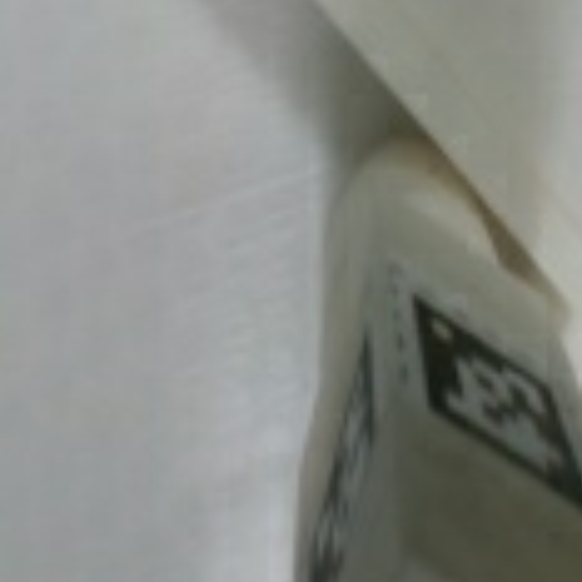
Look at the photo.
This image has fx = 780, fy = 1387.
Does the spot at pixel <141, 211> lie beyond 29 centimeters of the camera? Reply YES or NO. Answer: NO
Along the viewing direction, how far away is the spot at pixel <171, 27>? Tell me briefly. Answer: About 14.7 centimeters.
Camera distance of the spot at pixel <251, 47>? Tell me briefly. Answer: That's 14.7 centimeters.
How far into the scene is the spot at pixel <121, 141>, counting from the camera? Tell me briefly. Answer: It's roughly 15.1 centimeters from the lens.
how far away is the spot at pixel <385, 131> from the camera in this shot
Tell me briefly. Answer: 14.8 centimeters or so.
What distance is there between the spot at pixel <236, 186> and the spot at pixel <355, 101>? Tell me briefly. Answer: I'd say 2.4 centimeters.
